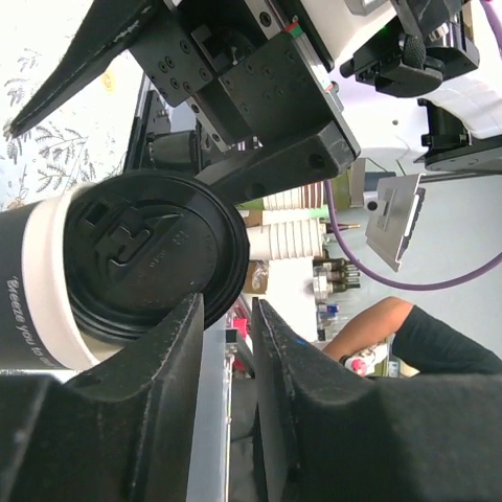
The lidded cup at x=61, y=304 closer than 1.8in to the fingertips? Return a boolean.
false
